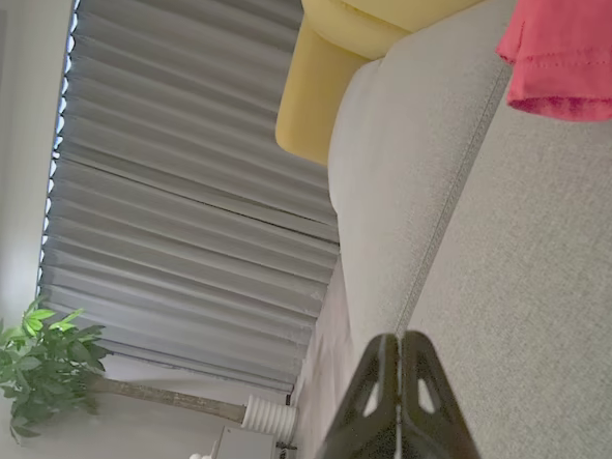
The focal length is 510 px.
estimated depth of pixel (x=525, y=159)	0.29 m
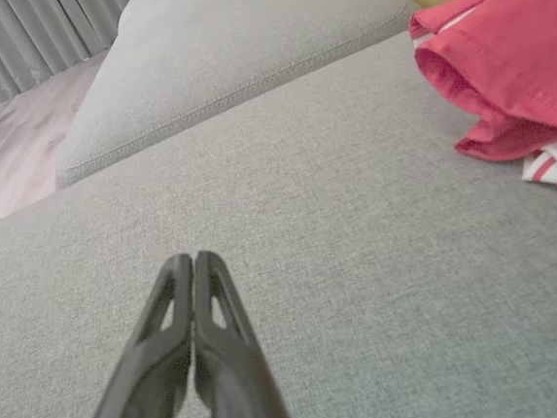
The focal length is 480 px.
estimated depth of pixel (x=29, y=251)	0.33 m
